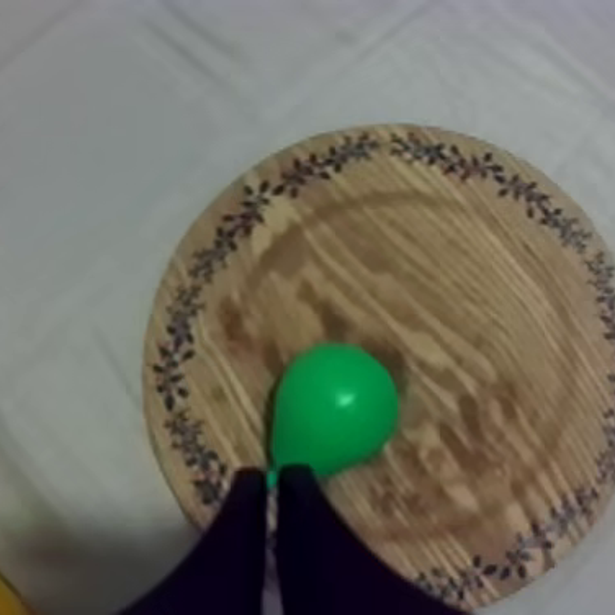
1. Measure the width of the pear from the image.
A: 147 mm B: 292 mm C: 580 mm D: 74 mm
D
2. How far is the wooden board from where the picture was taken?
A: 821 mm B: 409 mm C: 204 mm
B
